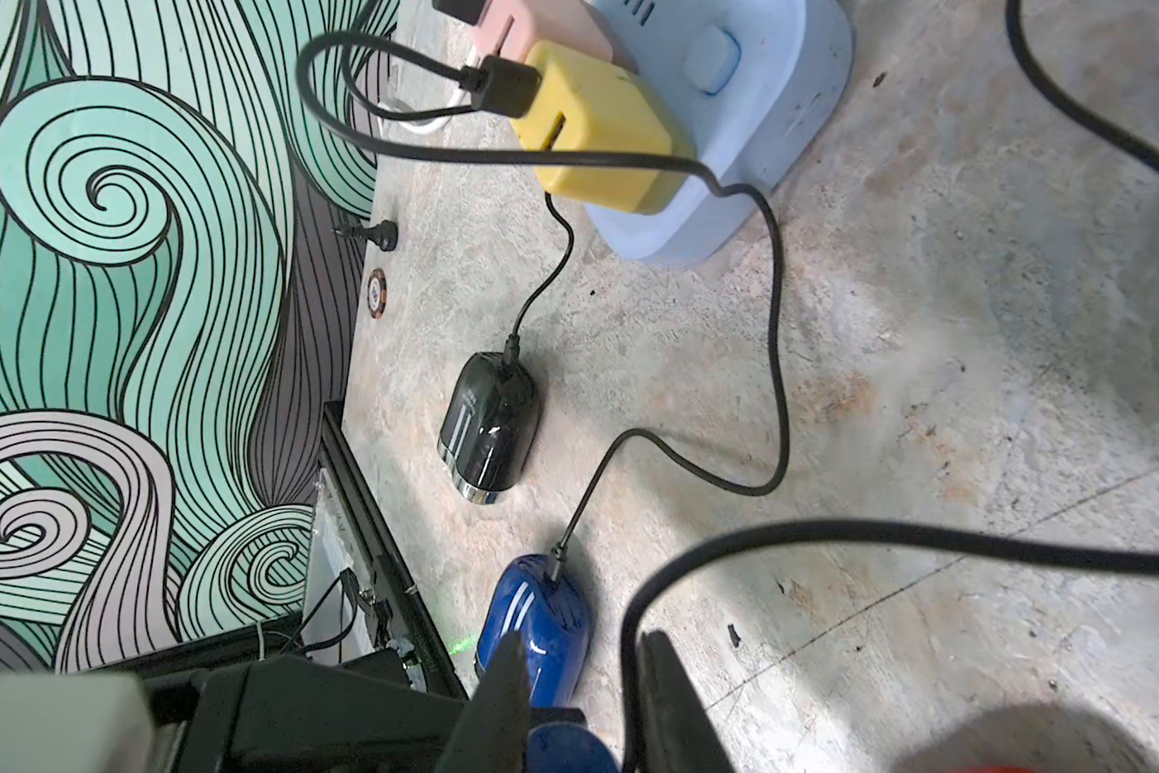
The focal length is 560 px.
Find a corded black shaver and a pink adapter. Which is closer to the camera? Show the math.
Corded black shaver: pixel (489, 431), depth ≈ 27.6 cm
Pink adapter: pixel (531, 17), depth ≈ 16.2 cm
Comparison: 16.2 < 27.6
Closer: pink adapter
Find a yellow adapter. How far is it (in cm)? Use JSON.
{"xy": [593, 129], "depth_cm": 15.0}
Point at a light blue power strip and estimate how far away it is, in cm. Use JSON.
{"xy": [717, 71], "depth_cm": 16.2}
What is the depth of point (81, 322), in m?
0.450
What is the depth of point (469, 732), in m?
0.072
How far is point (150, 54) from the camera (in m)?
0.411
